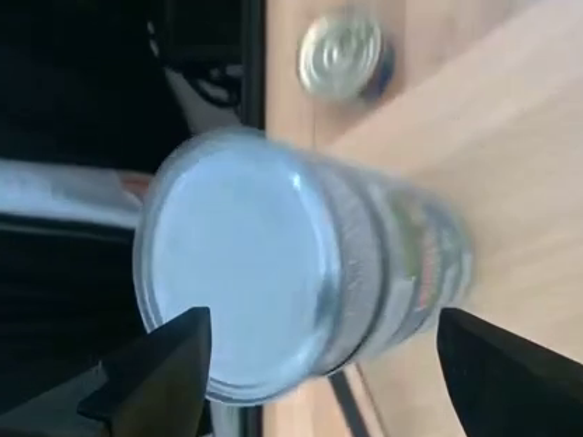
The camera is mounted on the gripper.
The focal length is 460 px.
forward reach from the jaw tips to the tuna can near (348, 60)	0.338 m
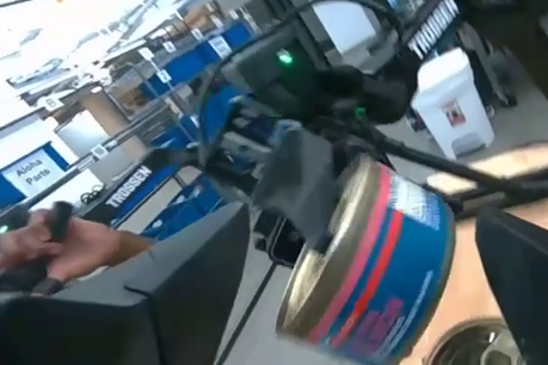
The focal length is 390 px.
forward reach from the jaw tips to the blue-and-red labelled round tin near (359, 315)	0.032 m
